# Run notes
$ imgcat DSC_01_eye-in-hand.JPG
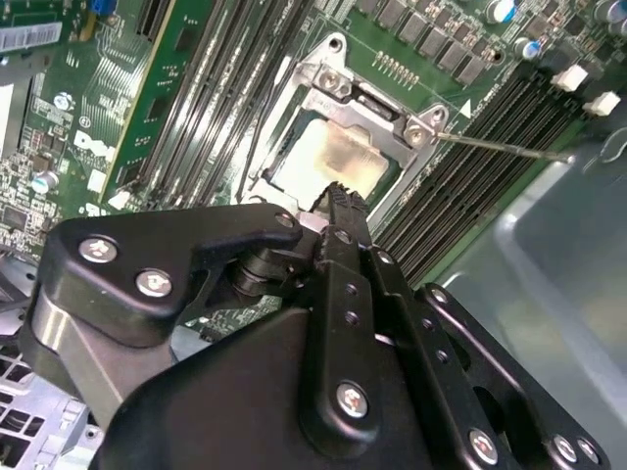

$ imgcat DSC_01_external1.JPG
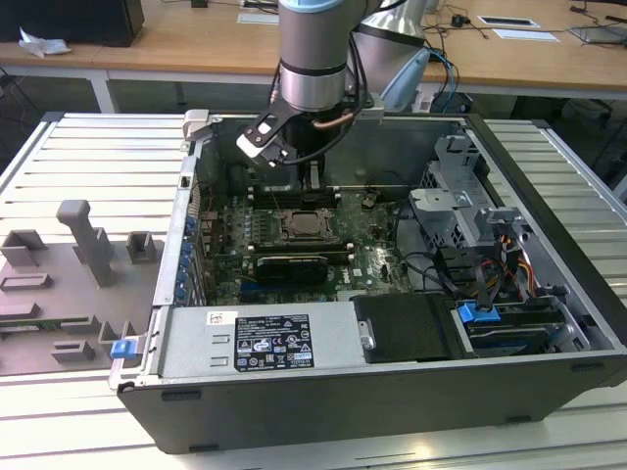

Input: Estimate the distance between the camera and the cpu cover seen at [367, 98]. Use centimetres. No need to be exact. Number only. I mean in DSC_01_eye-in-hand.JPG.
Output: 17
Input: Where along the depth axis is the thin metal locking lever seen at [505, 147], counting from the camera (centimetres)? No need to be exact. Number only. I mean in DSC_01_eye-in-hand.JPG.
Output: 18
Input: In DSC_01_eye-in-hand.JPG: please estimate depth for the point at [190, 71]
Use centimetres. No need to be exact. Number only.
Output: 16
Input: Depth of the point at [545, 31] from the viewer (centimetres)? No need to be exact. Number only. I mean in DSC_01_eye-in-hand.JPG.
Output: 16
